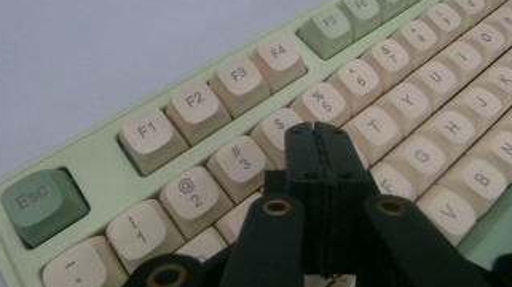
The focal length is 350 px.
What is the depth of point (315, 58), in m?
0.148
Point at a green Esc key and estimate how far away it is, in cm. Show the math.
Position in the image: (42, 200)
Opposite edges: (26, 177), (60, 229)
Size in the image = sqrt((60 - 26)^2 + (229 - 177)^2) = 62 px
Real size: about 1.9 cm
Distance from the camera = focal length * real size / size in the image = 350 * 1.9 / 62 = 10.7 cm
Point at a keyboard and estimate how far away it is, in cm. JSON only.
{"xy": [448, 59], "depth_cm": 14.7}
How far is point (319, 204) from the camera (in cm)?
7.6
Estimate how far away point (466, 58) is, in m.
0.148
